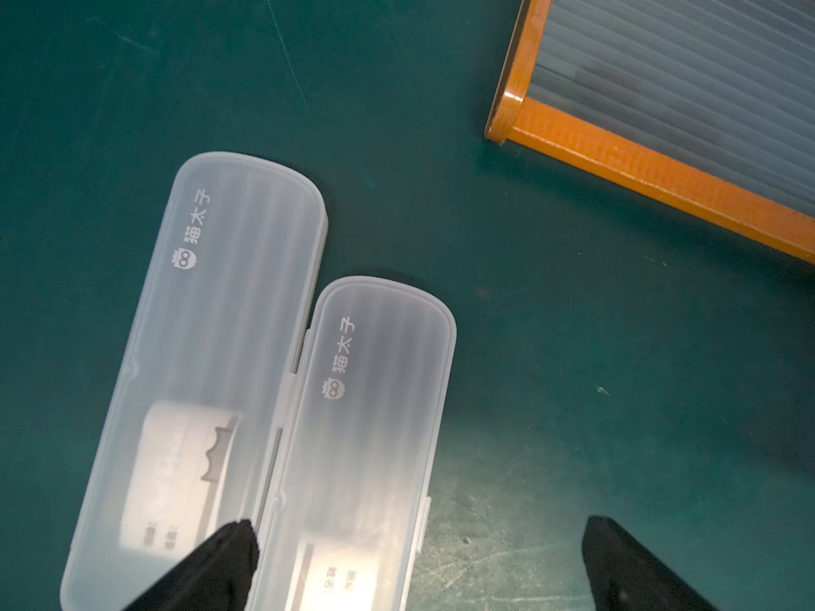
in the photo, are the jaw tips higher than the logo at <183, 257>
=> no
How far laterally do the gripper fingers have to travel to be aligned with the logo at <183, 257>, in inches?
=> 4.5 to the left
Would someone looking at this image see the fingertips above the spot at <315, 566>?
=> yes
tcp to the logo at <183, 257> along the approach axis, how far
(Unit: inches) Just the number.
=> 3.8
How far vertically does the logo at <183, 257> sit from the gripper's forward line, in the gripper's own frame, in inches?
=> 1.6 up
